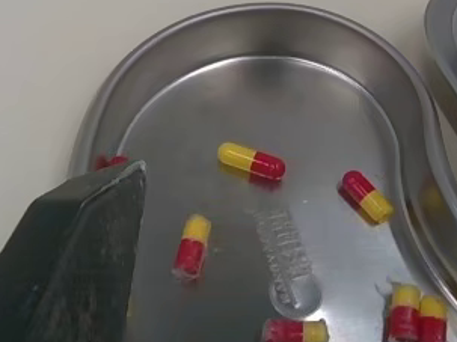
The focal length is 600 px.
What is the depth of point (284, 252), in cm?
18.0
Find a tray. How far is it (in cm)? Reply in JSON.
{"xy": [291, 82], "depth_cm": 21.9}
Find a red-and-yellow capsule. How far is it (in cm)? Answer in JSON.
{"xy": [261, 164], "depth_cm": 19.1}
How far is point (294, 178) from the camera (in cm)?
19.6
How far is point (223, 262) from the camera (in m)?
0.17
